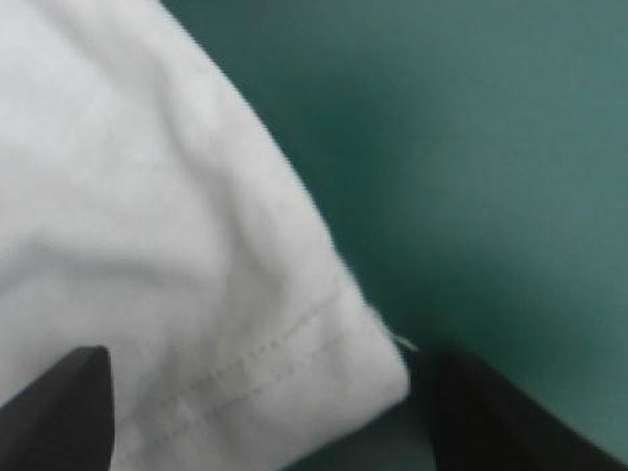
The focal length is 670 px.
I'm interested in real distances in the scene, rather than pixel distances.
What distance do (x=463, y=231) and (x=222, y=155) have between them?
0.04 meters

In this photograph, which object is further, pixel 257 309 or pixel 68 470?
pixel 257 309

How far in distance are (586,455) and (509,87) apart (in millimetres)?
60

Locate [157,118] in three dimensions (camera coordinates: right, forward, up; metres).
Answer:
(-0.028, 0.117, 0.021)

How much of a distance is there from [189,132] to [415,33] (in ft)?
0.14

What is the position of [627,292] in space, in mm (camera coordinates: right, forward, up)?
(55, 122, -10)

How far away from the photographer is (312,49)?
11.5 cm

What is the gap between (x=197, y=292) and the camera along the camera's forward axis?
0.404ft

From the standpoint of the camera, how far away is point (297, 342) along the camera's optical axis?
0.402ft

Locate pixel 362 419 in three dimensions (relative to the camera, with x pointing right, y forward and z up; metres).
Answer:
(0.009, 0.127, -0.034)

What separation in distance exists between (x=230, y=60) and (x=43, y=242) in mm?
48

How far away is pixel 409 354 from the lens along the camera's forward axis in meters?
0.12

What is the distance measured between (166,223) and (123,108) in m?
0.02

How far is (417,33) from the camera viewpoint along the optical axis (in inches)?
4.52

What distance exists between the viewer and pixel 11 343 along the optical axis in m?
0.12

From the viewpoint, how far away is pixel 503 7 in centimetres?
11.4

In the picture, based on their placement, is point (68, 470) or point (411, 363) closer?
point (68, 470)

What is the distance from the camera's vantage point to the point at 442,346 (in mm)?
125

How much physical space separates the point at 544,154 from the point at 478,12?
2.7 cm

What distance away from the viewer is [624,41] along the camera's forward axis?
0.12 metres
